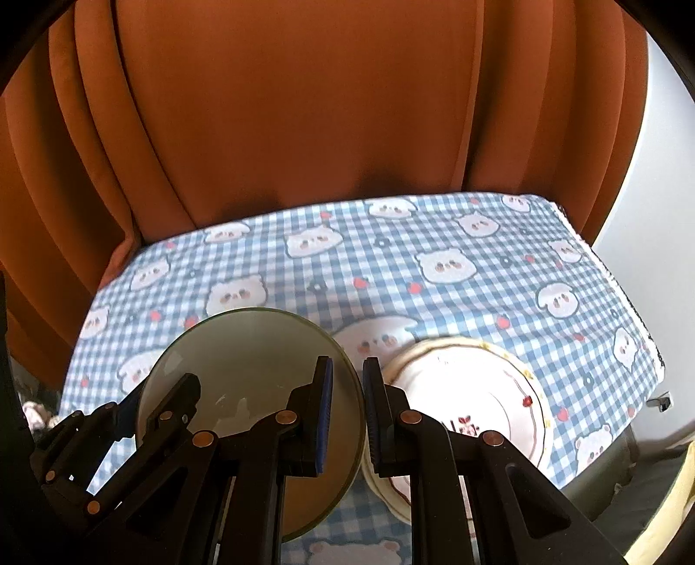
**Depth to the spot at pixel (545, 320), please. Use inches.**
Around 13.1 in.

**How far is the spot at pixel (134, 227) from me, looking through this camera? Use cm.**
41.6 cm or so.

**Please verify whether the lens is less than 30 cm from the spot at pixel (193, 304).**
nope

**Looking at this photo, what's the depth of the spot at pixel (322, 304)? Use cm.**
Approximately 36.6 cm.

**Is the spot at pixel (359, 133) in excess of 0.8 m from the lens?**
nope

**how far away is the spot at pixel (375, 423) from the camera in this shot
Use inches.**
Looks like 3.0 in.

